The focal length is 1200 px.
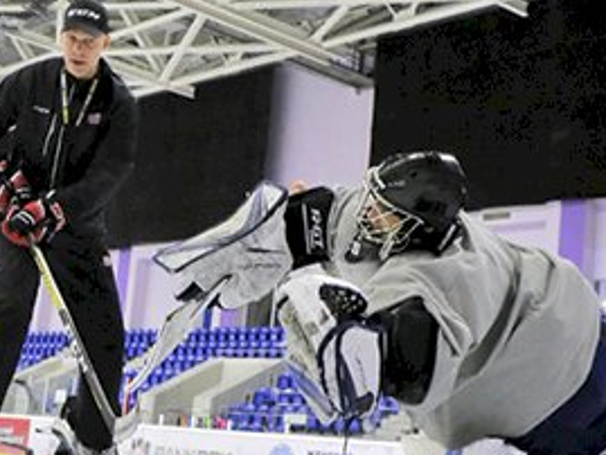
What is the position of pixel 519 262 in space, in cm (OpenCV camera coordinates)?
(45, 7, 260)

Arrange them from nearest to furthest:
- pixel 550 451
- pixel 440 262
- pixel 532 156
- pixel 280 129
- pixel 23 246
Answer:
pixel 440 262, pixel 550 451, pixel 23 246, pixel 532 156, pixel 280 129

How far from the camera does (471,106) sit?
48.3 ft

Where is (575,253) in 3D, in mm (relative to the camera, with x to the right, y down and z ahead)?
(2999, 288, 13972)

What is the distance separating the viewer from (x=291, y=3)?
14347 millimetres

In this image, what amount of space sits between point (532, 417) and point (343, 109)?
14732 millimetres

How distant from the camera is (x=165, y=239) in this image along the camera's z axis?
18296 millimetres

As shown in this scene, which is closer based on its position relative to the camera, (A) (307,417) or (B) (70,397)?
(B) (70,397)

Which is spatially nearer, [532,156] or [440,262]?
[440,262]

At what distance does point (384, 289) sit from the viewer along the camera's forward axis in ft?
7.27

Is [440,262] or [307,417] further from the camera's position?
[307,417]

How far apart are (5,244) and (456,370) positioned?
1795 millimetres

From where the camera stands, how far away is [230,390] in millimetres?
14524

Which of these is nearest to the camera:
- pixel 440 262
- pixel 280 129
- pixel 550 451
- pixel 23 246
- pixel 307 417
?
pixel 440 262

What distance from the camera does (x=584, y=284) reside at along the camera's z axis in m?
2.68

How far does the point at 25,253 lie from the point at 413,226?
151cm

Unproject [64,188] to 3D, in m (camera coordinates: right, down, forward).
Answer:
(-0.72, -0.12, 3.57)

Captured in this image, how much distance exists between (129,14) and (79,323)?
13.2 m

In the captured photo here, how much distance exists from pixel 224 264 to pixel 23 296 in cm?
90

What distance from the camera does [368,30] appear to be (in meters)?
14.9

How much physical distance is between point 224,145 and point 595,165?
6.00m

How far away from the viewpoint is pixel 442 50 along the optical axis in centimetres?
1516

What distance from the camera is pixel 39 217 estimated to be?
3.34 meters
